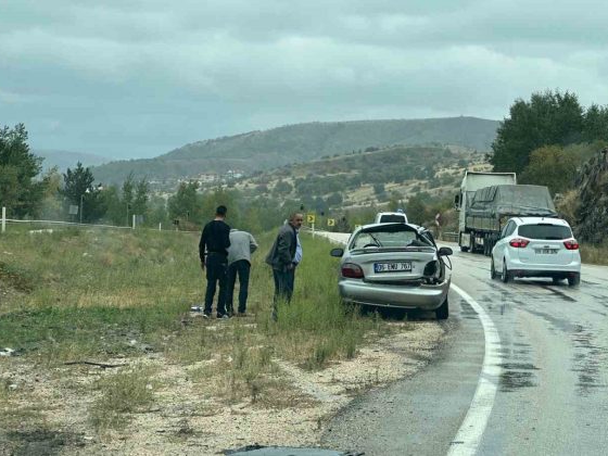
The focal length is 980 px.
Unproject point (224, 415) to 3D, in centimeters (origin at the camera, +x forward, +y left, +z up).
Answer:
(849, 69, -161)

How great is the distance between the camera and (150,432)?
778 centimetres

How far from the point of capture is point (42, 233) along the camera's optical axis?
47.3 m

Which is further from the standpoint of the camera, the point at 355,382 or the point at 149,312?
the point at 149,312

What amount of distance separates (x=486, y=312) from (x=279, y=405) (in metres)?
10.4

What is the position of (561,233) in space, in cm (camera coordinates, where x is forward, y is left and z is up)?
(2639, -699, -16)

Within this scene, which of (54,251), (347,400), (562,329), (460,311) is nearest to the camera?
(347,400)

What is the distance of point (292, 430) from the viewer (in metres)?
7.80

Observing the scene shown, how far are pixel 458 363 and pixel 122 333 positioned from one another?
18.1 ft

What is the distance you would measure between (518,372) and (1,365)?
5.90 m

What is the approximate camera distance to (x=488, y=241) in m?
46.0

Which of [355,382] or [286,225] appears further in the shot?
[286,225]

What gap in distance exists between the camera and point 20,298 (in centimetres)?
2538

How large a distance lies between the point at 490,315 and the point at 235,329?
574 cm

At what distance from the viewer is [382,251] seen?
16463 mm

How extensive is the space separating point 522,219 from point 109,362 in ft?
57.5

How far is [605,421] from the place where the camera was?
8.24 meters

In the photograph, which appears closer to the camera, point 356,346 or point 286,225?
point 356,346

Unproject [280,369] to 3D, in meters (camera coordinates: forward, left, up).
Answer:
(11.11, 0.26, -1.60)

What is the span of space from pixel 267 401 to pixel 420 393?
1558 millimetres

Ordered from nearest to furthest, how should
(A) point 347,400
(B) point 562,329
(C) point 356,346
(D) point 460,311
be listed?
(A) point 347,400
(C) point 356,346
(B) point 562,329
(D) point 460,311

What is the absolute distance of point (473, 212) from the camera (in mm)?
49469

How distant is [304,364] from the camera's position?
11.5 m
